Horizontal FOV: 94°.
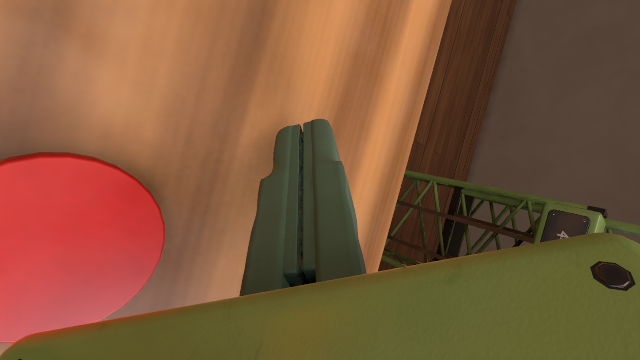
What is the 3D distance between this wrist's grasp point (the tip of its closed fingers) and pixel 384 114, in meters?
0.067

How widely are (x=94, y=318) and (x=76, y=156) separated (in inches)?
2.06

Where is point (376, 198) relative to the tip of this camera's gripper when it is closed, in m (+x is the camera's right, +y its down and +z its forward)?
(0.044, 0.039, 0.059)

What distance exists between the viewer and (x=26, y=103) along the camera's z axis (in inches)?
3.24

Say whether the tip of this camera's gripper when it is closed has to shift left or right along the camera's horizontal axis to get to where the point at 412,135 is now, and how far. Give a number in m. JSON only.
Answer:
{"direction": "right", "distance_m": 0.073}

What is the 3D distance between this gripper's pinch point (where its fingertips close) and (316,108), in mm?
13

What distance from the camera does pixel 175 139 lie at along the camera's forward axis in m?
0.110

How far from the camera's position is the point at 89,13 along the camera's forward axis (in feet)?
0.286

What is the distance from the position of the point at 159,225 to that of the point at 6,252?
1.46 inches

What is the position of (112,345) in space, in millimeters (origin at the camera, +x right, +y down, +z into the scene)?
(-35, 28, 50)

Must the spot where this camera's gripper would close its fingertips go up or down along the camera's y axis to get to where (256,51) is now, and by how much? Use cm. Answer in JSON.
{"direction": "up", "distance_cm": 2.6}

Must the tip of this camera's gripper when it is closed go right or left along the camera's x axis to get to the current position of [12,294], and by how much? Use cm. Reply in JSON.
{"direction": "left", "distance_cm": 7.8}

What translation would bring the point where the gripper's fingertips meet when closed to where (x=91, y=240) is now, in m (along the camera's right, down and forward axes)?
(-0.064, 0.045, -0.052)

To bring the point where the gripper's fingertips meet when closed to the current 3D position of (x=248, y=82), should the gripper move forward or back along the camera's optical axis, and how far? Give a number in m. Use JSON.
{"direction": "back", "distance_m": 0.019}

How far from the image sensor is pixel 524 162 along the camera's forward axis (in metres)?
2.113

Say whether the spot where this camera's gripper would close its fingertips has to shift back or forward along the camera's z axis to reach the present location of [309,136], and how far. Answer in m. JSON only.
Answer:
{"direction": "back", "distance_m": 0.031}

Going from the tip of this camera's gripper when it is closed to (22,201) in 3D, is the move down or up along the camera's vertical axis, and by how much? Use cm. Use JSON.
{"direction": "down", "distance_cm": 3.3}

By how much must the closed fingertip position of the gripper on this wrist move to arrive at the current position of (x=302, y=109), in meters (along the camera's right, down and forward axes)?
(-0.003, -0.007, 0.002)

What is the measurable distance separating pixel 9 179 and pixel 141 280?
0.156 feet

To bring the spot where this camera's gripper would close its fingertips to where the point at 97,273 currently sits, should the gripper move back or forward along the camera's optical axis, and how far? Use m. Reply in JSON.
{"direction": "back", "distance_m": 0.049}
